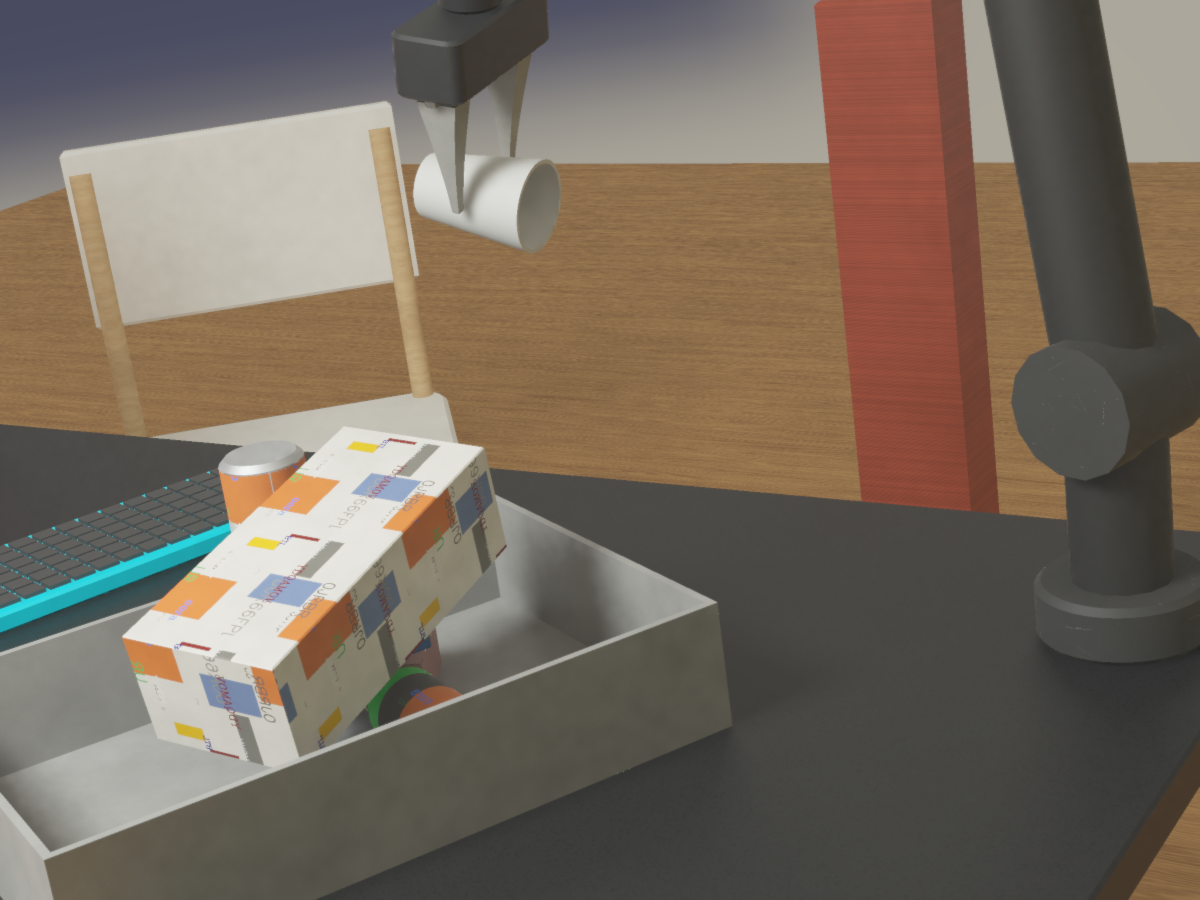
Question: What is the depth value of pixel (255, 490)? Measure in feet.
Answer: 4.2 feet, roughly.

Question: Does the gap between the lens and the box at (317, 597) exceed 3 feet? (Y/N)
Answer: Y

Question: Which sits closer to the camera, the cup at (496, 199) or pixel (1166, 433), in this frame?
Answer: Pixel (1166, 433) is closest.

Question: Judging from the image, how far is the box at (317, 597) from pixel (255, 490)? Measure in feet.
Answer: Estimated: 0.7 feet.

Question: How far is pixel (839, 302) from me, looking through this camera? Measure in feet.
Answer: About 15.2 feet from the camera.

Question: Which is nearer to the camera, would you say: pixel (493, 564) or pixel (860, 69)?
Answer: Should be pixel (493, 564).

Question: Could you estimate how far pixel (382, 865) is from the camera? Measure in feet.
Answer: Around 3.5 feet.

